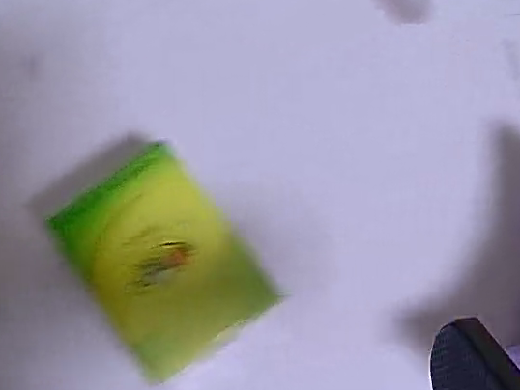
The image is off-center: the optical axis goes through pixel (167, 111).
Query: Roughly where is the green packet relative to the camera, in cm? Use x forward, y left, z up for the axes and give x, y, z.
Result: [17.2, 0.4, -3.6]
